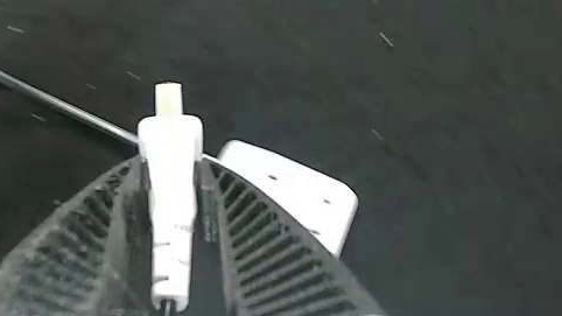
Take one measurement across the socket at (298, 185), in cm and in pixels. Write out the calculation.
Physical span: about 5.0 cm
Endpoints: (241, 141), (349, 226)
Span in the image = sqrt((349 - 241)^2 + (226 - 141)^2) = 137 px
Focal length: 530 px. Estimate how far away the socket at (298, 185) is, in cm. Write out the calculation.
Distance from the camera = focal length * physical span / span in the image = 530 * 5.0 / 137 = 19.3 cm
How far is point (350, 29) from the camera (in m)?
0.230
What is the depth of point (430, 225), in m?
0.208
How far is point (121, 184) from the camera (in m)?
0.117
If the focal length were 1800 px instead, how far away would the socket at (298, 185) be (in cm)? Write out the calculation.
Distance from the camera = focal length * physical span / span in the image = 1800 * 5.0 / 137 = 65.7 cm
